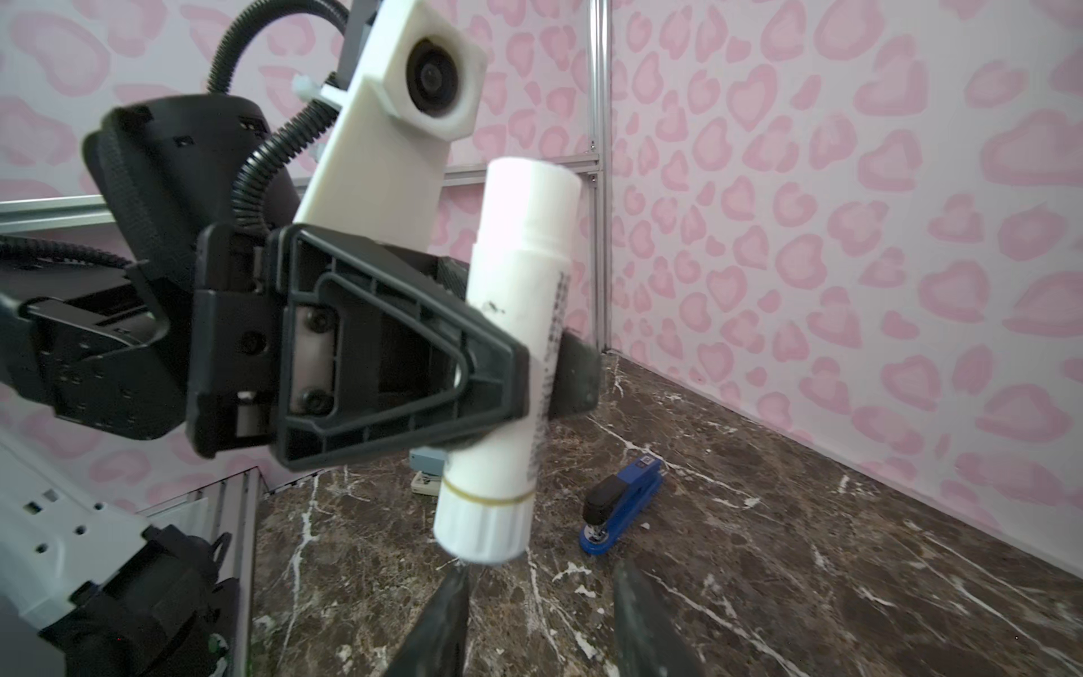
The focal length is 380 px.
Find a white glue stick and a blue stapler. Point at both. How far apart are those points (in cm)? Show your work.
White glue stick: pixel (520, 264), depth ≈ 8.6 cm
Blue stapler: pixel (622, 495), depth ≈ 45.0 cm
Offset in the image plane ≈ 21.5 cm
Depth offset = 45.0 - 8.6 = 36.4 cm
Distance = √(offset in the image plane² + depth offset²) = √(21.5² + 36.4²) = 42.3 cm
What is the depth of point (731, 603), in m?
0.376
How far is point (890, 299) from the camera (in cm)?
47.3
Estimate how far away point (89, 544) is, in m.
0.275
